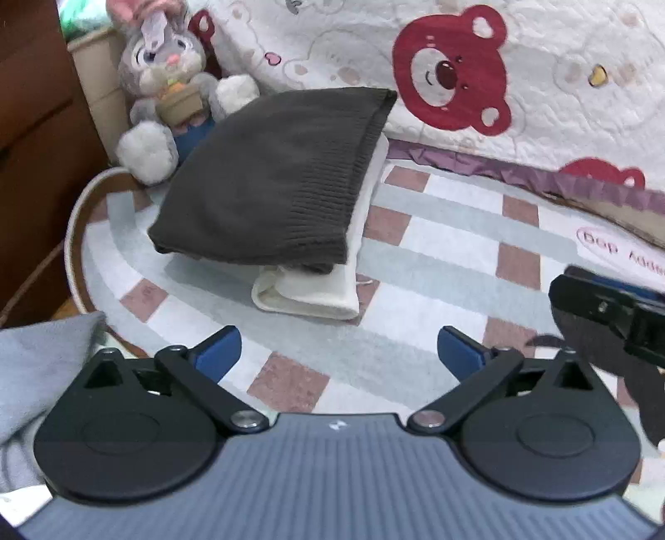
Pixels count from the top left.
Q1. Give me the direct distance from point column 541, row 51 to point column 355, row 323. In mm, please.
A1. about 497 mm

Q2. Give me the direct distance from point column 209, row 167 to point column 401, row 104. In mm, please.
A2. about 372 mm

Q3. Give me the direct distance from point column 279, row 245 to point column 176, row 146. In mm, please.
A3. about 415 mm

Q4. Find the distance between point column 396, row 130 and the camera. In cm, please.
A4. about 54 cm

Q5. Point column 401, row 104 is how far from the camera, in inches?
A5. about 21 in

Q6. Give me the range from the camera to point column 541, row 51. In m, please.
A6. about 0.33 m

